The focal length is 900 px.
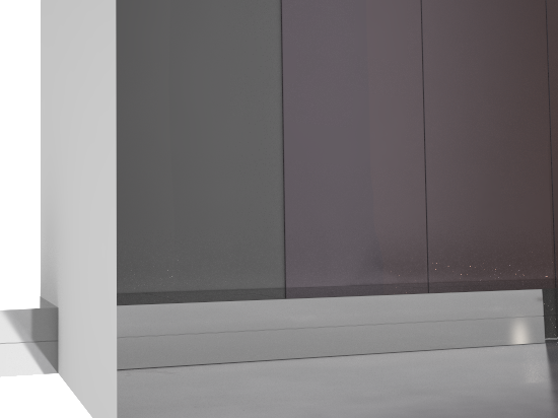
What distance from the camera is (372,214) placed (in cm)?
580

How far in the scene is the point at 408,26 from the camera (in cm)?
595

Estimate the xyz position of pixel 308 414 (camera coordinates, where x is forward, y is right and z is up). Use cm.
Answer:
(307, 10, -70)

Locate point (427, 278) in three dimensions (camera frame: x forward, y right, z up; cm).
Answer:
(592, 98, -46)

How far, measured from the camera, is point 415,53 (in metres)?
5.95

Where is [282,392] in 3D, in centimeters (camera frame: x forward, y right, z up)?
(353, 1, -71)

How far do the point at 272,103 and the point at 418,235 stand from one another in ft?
4.27

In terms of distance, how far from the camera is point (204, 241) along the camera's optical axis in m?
5.45

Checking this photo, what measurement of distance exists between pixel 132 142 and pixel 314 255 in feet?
4.35

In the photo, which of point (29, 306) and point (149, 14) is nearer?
point (29, 306)

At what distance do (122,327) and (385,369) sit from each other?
1.24 metres

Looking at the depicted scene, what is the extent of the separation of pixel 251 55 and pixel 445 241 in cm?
178

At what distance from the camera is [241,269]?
5.52 metres

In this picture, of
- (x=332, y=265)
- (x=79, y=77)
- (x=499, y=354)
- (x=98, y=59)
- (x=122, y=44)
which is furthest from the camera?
(x=332, y=265)

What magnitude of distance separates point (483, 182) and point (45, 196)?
2.93 m

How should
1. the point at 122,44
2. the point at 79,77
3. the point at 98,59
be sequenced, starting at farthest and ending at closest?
the point at 122,44, the point at 79,77, the point at 98,59

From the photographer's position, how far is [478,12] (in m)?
6.13

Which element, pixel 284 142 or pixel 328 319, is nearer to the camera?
pixel 328 319

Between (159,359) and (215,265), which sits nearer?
(159,359)

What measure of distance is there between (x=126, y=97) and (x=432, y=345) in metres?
2.27

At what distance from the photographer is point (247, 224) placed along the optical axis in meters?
5.54

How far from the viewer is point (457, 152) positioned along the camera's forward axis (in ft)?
19.8

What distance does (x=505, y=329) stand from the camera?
4.94 meters
